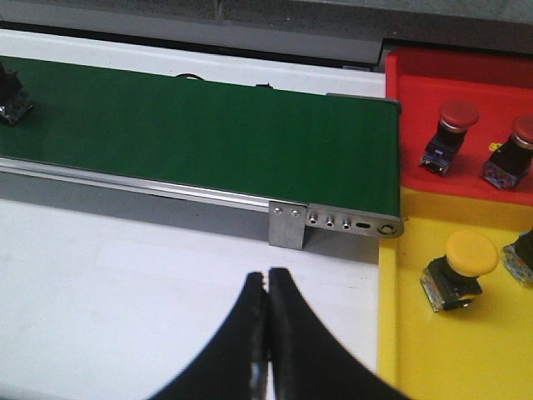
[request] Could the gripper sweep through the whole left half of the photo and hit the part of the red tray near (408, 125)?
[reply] no
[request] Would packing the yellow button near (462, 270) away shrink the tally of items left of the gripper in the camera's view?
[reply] no
